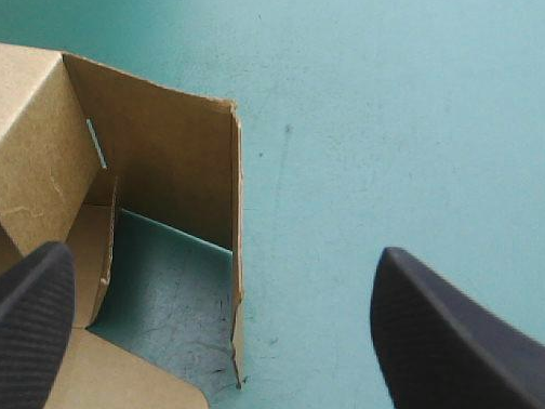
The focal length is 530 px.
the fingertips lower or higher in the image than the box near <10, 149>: Lower
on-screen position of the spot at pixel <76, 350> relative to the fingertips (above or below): Below
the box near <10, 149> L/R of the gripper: Left
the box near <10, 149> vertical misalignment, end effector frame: Down: 1.2 inches
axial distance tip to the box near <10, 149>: 6.4 inches
